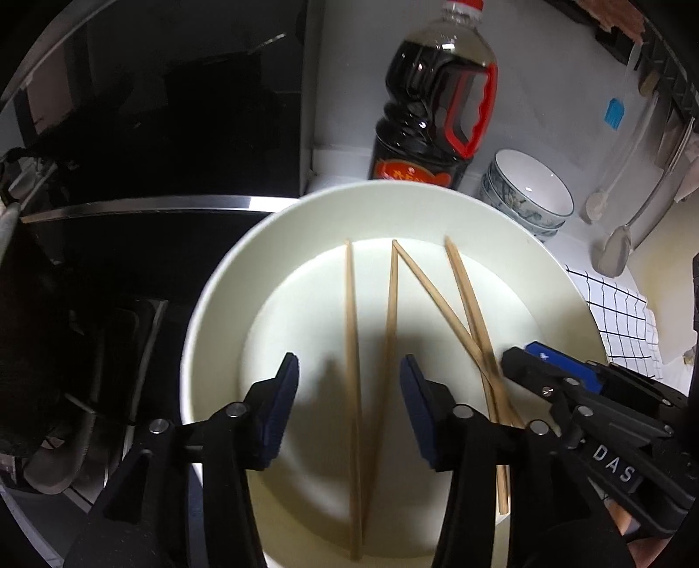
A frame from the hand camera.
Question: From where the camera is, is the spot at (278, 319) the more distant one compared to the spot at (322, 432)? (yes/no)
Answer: Yes.

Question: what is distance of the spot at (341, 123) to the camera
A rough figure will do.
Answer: Approx. 0.28 m.

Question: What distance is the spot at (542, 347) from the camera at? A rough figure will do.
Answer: Approx. 0.13 m.

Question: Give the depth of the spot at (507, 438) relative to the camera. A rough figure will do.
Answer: Approx. 0.06 m.

